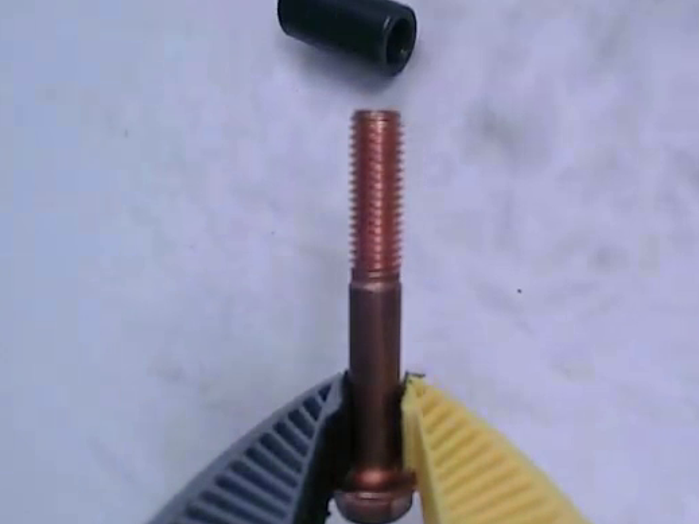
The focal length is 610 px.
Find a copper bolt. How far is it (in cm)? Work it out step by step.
Position in the image: (376, 495)
Endpoints: (373, 523), (390, 111)
Apparent span = √((390 - 373)² + (523 - 111)²) = 412 px
True span ≈ 7.9 cm
Distance from the camera = focal length × true span / apparent span = 610 × 7.9 / 412 = 11.7 cm
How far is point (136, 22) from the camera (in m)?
0.203
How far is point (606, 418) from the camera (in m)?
0.154
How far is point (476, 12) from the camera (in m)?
0.163
